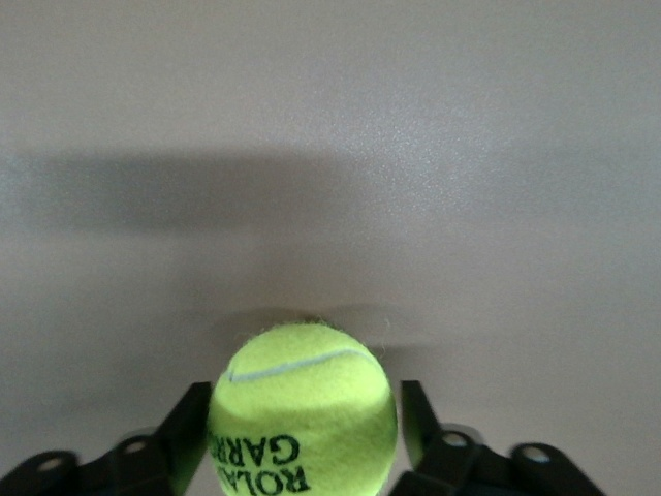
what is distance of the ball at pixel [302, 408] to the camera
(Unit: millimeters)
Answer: I'd say 117mm.
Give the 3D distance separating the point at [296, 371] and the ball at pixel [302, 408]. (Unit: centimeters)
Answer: That's roughly 1.2cm.
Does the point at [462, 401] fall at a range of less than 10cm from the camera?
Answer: Nope
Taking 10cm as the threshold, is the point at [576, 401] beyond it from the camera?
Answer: Yep
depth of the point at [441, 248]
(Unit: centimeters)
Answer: Roughly 16.7cm from the viewpoint.
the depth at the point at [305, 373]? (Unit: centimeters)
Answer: Somewhere near 12.4cm.
